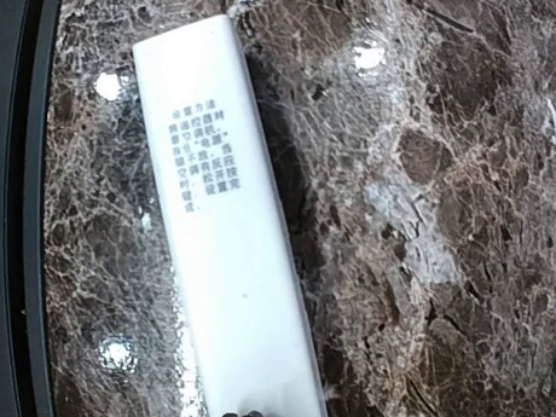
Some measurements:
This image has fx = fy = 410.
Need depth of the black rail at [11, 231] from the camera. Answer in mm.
Roughly 132 millimetres from the viewpoint.
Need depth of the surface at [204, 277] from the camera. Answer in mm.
Roughly 98 millimetres from the viewpoint.
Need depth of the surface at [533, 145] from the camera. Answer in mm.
Roughly 117 millimetres from the viewpoint.
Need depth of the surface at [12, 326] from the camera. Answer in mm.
Roughly 130 millimetres from the viewpoint.
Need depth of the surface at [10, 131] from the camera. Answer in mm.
Roughly 135 millimetres from the viewpoint.
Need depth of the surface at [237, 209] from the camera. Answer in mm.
Roughly 99 millimetres from the viewpoint.
